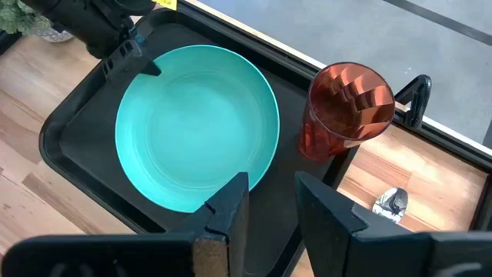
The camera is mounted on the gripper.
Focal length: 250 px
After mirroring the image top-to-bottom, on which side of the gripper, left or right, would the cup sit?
right
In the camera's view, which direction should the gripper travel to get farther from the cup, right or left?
left
